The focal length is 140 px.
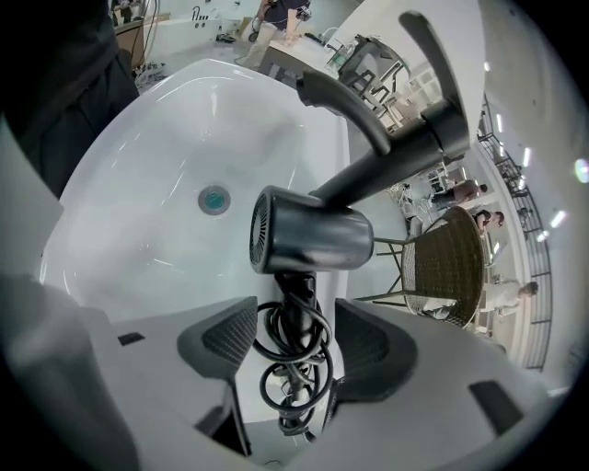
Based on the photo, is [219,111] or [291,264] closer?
[291,264]

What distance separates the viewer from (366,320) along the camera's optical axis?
7.0 cm

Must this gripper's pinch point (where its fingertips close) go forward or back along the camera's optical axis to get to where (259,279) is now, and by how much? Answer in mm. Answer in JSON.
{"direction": "forward", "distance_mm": 40}

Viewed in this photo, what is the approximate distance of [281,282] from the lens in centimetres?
11.5

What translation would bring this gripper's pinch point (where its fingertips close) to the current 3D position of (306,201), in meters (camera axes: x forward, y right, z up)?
(0.001, 0.016, 0.077)

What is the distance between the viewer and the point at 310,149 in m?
0.233

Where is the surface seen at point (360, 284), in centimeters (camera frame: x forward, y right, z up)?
(90.9, 47.0, -38.5)

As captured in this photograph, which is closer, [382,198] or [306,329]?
[306,329]

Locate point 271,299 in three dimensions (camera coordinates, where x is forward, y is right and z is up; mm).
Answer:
(144, -27, -76)

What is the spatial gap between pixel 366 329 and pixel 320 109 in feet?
1.441

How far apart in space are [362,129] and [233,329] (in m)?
0.164

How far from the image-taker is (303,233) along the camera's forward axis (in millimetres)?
99

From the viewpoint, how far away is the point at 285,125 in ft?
0.761

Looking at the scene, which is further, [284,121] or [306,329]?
[284,121]

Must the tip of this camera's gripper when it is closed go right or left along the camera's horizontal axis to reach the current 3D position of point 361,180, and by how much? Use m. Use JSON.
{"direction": "right", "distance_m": 0.070}

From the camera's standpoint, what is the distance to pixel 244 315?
0.089m

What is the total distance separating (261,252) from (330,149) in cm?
25.9

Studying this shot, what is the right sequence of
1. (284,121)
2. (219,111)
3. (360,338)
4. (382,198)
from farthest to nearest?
(382,198) > (284,121) > (219,111) > (360,338)

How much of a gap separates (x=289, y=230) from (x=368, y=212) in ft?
4.044

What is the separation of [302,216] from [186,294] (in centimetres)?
13.9

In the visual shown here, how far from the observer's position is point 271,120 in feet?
0.734

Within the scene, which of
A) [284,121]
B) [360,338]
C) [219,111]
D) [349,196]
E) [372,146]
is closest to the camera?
[360,338]

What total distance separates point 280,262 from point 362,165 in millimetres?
113

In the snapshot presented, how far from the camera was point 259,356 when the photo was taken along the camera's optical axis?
0.387 feet

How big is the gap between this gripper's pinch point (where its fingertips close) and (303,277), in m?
0.021

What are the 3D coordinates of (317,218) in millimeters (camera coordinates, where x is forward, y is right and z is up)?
(107, 18, 10)

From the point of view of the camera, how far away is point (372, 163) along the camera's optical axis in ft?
0.343
